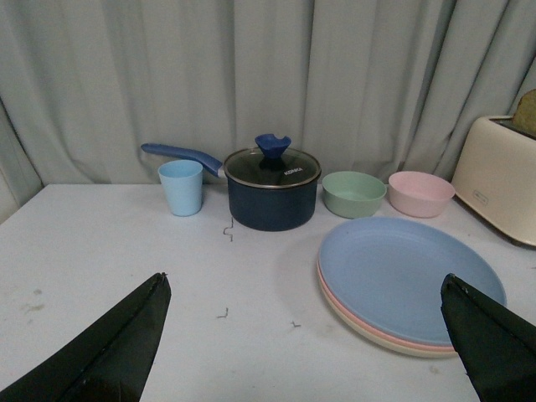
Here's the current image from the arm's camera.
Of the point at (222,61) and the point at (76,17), the point at (76,17) is higher.
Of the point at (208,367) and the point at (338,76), the point at (338,76) is higher.
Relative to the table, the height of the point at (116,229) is 0.0 centimeters.
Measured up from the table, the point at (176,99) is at 19.2 centimeters.
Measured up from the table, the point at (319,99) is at 19.4 centimeters.
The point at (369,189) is 2.4 centimeters above the table.
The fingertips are 25.5 centimeters off the table.
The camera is 32.4 centimeters above the table.
